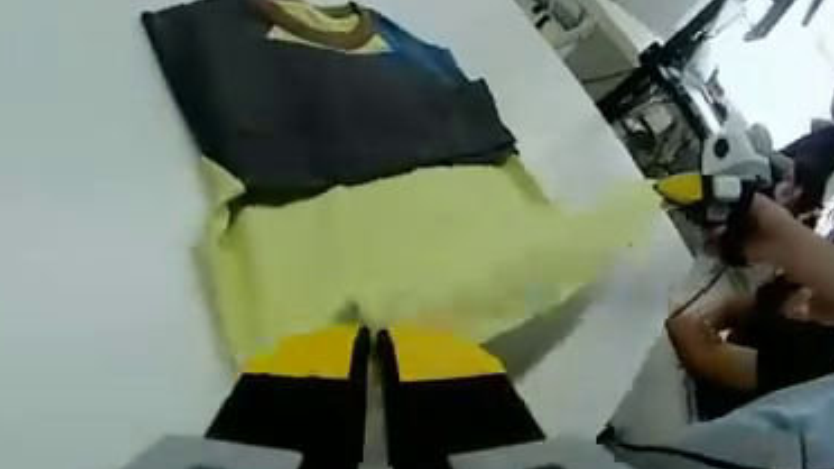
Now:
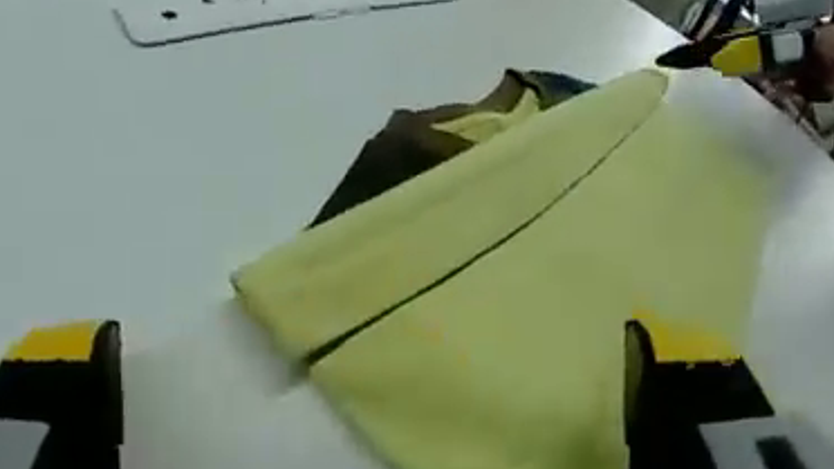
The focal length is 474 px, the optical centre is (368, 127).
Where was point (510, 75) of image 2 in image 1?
[350, 4]
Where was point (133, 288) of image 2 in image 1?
out of view
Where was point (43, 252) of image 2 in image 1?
out of view
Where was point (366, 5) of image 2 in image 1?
out of view
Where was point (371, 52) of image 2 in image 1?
out of view
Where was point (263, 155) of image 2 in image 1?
out of view
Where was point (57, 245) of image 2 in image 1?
out of view
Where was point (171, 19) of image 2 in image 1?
out of view
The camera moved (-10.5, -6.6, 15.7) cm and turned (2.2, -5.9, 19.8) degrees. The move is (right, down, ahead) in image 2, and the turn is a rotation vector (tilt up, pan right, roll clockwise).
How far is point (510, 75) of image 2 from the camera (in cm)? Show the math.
Same point in image 1: (350, 4)
Lens distortion: small
Without the rotation = (350, 4) rotated by (-2.2, 5.9, -19.8) degrees = (361, 28)
Disparity in x = 361 - 510 = -149 px
Pixels from centre = 361 - 368 = -7 px
Depth = (focal length * move right - pixels from centre * move ahead) / disparity = (474 * (-10.5) - (-7) * 15.7) / (-149) = (-4977 - (-109.9)) / (-149) = -4867.1 / (-149) = 32.7 cm
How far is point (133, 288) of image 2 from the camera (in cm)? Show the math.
Same point in image 1: out of view, so can't triangulate
Depth by eye ~ 13.8 cm
